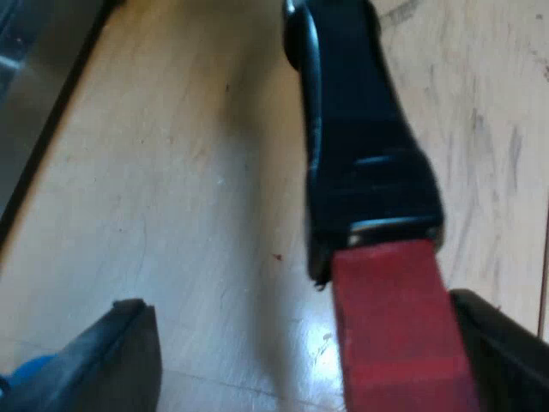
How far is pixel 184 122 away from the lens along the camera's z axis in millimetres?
270

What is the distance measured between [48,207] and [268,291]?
0.113 metres

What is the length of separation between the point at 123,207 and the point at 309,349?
111 mm

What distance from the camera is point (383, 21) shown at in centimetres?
30.0

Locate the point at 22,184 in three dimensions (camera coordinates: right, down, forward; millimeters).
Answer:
(-124, -16, 252)

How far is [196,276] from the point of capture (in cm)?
24.0

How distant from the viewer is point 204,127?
270 mm

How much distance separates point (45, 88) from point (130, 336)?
0.174 metres

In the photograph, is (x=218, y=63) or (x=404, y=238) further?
(x=218, y=63)

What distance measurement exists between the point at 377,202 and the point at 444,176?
181 millimetres

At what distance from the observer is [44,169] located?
25.7 cm

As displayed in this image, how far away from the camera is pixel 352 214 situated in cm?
9.6

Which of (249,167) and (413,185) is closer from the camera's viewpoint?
(413,185)

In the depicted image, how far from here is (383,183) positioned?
0.099 meters

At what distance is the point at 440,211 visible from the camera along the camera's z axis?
97 millimetres

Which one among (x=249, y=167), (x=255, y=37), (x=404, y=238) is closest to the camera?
(x=404, y=238)

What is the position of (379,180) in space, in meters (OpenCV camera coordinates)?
(0.019, -0.007, 0.099)

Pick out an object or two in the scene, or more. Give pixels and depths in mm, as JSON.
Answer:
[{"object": "dark handle", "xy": [360, 129], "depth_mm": 107}]
